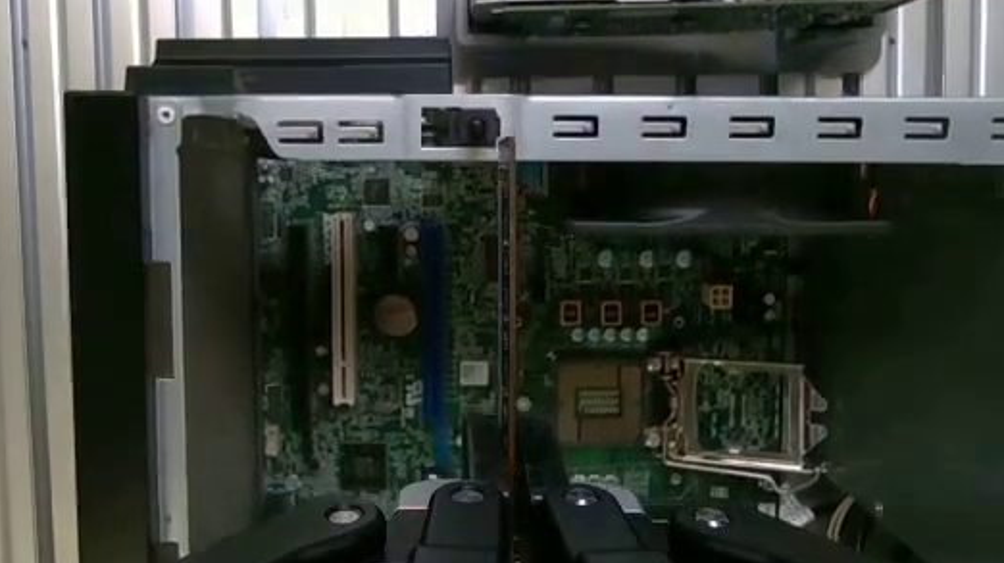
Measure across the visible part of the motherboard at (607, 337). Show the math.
Actual span ~ 24.5 cm
Edges: (264, 332), (793, 340)
Apparent span = sqrt((793 - 264)**2 + (340 - 332)**2) = 529 px
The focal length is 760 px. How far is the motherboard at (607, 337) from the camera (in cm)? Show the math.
Depth = focal length * actual span / apparent span = 760 * 24.5 / 529 = 35.2 cm
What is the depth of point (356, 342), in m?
0.346
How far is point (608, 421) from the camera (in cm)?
35.2
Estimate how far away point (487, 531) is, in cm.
10.5
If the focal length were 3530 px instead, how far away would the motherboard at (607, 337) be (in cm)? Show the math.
Depth = focal length * actual span / apparent span = 3530 * 24.5 / 529 = 163.5 cm
